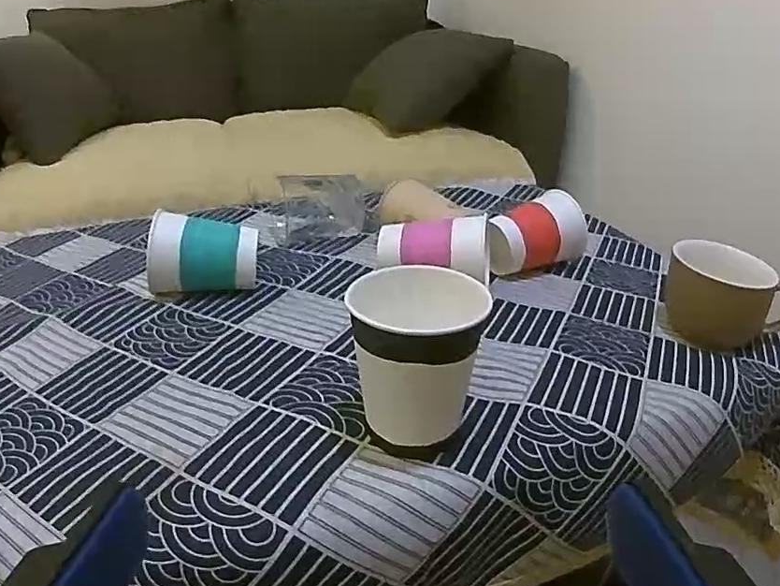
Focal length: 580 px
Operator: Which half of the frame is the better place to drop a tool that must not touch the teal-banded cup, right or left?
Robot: right
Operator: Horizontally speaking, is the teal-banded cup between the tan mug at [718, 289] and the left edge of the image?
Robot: yes
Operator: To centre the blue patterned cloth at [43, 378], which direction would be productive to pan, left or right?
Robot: left
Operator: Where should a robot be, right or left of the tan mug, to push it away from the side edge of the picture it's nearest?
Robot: right
